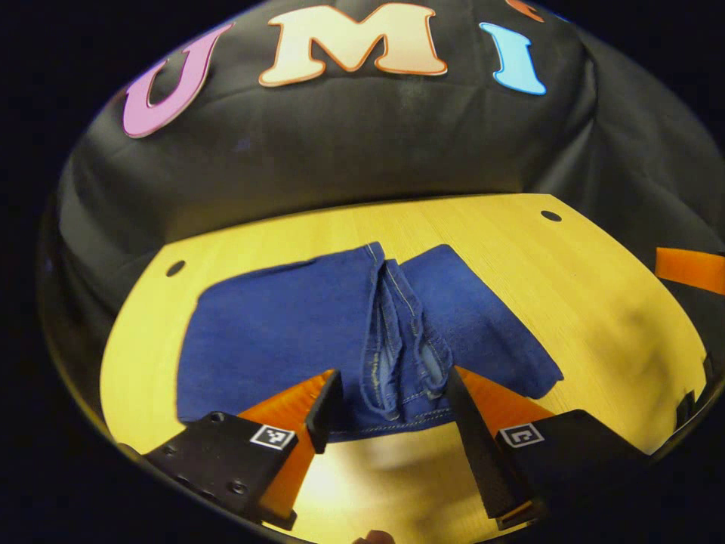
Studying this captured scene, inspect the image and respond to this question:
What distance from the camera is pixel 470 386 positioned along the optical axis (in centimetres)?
10.3

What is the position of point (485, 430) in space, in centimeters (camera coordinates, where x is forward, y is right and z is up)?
(6.4, 4.4, -6.9)

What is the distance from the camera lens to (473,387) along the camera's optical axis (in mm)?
101

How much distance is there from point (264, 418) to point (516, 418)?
0.107 m

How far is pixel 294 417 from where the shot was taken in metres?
0.083

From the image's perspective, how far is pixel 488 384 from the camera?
0.101m

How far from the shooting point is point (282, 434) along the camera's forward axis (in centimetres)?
6.4

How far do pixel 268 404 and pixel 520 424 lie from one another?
111 millimetres

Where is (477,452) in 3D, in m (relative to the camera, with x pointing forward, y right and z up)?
(0.061, 0.042, -0.082)

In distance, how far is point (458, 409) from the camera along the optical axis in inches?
4.06

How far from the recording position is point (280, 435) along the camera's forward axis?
0.064 meters

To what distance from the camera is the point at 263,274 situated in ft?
0.919
